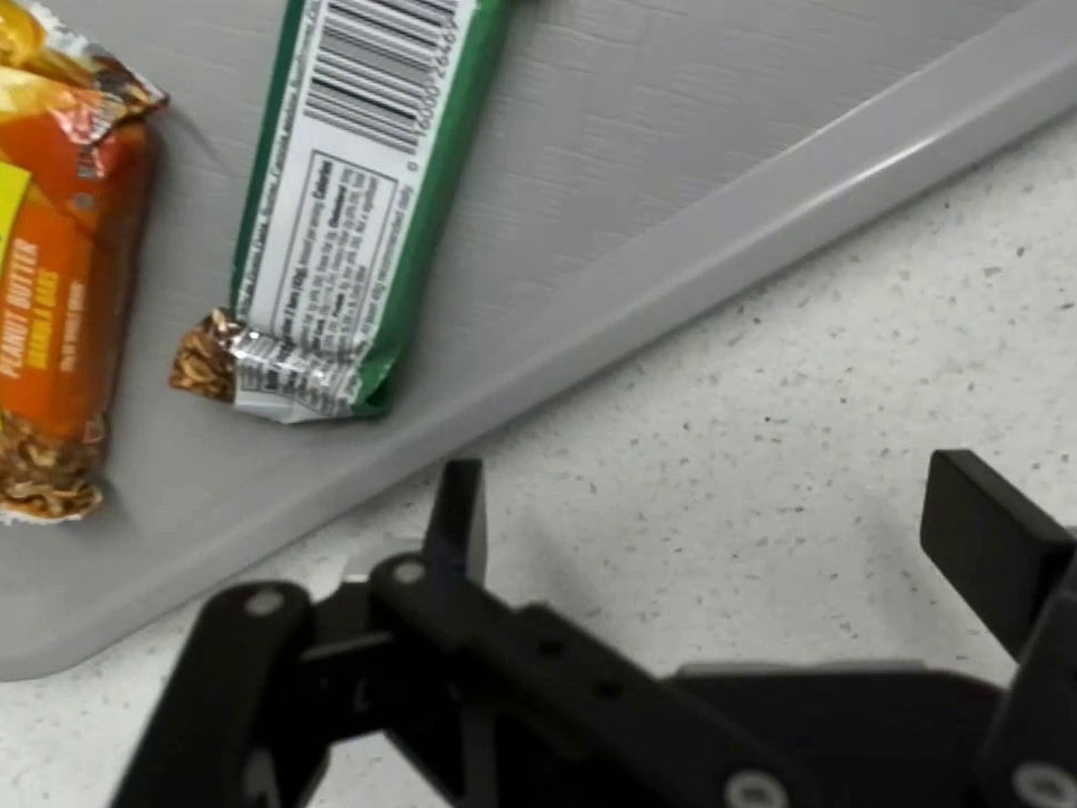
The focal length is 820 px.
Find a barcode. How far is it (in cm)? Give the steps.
Position in the image: (371, 97)
Edge pixels: (317, 52), (435, 78)
Size in pixels = sqrt((435 - 317)**2 + (78 - 52)**2) = 121 px
Physical size ~ 2.5 cm
Depth = focal length * physical size / size in pixels = 820 * 2.5 / 121 = 16.9 cm
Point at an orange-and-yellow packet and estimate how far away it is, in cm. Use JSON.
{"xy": [43, 144], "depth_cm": 17.6}
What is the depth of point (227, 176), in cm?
20.1
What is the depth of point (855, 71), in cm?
18.2
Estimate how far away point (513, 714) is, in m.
0.090
